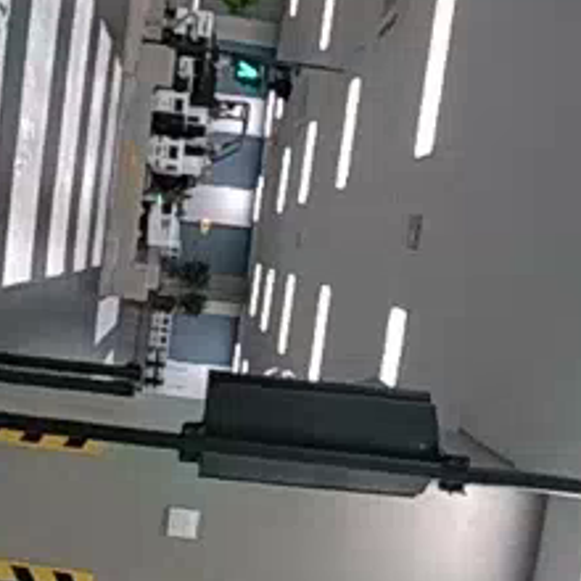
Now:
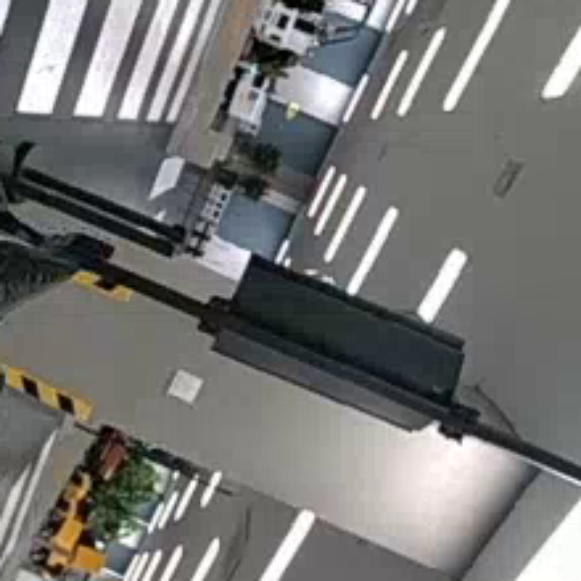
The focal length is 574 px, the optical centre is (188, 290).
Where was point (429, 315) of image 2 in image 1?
[390, 377]
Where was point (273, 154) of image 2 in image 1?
[201, 268]
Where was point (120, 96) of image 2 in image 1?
[43, 257]
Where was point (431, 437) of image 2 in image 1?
[435, 496]
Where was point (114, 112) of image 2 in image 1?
[41, 272]
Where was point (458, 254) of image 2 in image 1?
[397, 312]
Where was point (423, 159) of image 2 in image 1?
[336, 236]
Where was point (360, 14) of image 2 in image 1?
[239, 128]
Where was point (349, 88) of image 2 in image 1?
[250, 192]
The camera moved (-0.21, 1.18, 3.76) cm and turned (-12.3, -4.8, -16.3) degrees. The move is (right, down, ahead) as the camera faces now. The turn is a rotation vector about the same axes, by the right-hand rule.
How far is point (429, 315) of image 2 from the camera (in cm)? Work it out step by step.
In image 1: (390, 377)
Lens distortion: small
Without the rotation = (390, 377) rotated by (12.3, 4.8, 16.3) degrees = (425, 316)
Disparity in x = 425 - 429 = -4 px, too small to triangulate
Depth ≈ 414.8 cm
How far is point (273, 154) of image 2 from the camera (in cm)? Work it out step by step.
In image 1: (201, 268)
Lens distortion: small
Without the rotation = (201, 268) rotated by (12.3, 4.8, 16.3) degrees = (274, 155)
Disparity in x = 274 - 273 = 1 px, too small to triangulate
Depth ≈ 1163.8 cm
